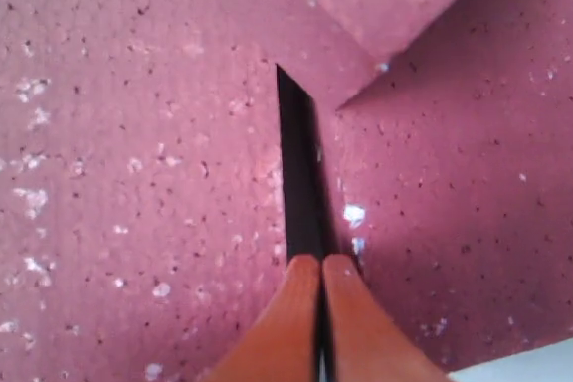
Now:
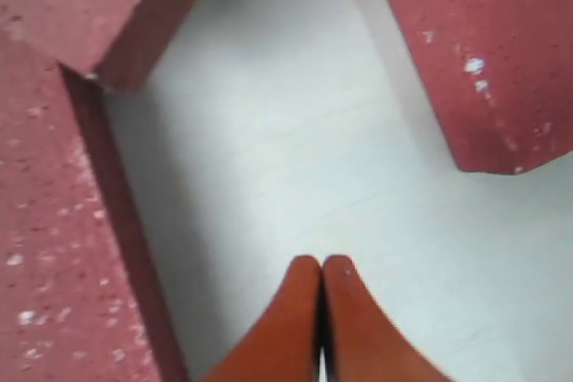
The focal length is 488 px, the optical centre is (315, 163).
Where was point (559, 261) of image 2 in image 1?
out of view
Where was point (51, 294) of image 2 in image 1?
[199, 344]
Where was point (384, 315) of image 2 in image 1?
on the gripper
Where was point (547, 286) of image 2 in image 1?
out of view
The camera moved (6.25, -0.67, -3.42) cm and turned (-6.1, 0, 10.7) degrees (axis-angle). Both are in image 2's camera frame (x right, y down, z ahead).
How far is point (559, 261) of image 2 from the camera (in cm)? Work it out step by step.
Same point in image 1: out of view, so can't triangulate
Estimated depth ≈ 24.7 cm
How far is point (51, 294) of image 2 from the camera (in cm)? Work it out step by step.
Same point in image 1: (199, 344)
Lens distortion: small
With the camera's turn undone = (199, 344) rotated by (6.1, 0, -10.7) degrees = (233, 305)
Parallax in x = 233 - 51 = 182 px
Pixels from centre = 233 - 315 = -82 px
Depth = (focal length × move right - pixels from centre × move ahead) / parallax = (488 × 6.25 - (-82) × (-3.42)) / 182 = (3050 - 280.44) / 182 = 2769.56 / 182 = 15.2 cm
